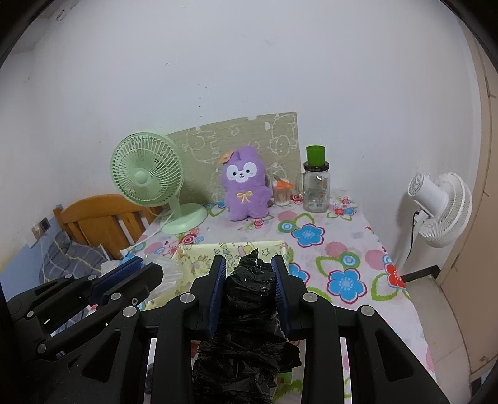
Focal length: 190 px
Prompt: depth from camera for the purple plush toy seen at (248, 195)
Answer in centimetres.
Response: About 53.7 centimetres

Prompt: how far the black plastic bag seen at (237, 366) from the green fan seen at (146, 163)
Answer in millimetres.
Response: About 464 millimetres

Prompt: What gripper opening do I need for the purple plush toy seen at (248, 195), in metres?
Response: About 0.119 metres

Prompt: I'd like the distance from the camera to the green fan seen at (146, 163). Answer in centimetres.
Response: About 41.4 centimetres

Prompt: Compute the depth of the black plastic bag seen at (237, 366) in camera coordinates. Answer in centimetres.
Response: About 7.4 centimetres

